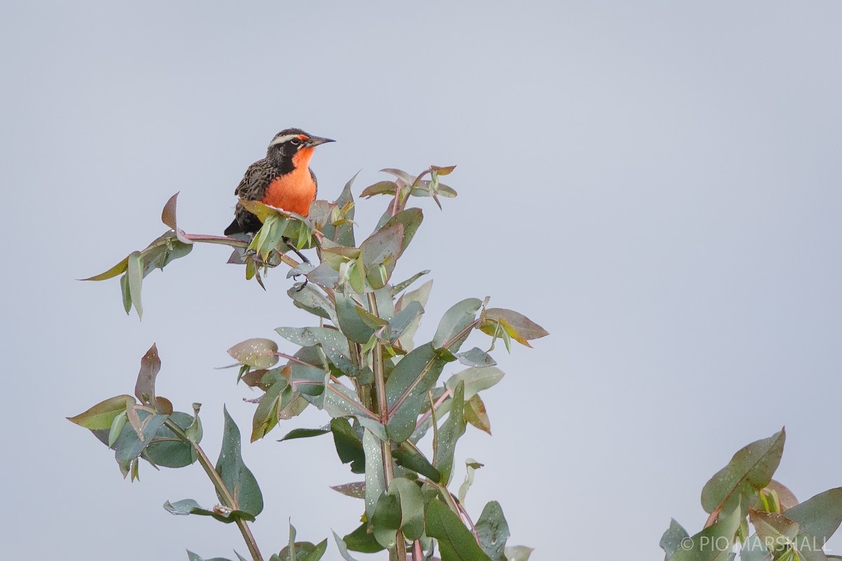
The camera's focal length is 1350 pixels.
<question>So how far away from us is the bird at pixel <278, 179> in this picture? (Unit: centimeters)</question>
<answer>123.7 cm</answer>
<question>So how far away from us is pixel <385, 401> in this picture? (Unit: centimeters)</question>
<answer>78.4 cm</answer>
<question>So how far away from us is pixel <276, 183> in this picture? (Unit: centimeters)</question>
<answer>123.5 cm</answer>
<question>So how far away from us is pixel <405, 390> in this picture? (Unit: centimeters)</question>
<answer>78.5 cm</answer>
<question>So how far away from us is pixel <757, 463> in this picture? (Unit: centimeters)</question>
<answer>77.0 cm</answer>
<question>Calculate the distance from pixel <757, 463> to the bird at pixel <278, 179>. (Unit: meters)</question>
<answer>0.601 m</answer>
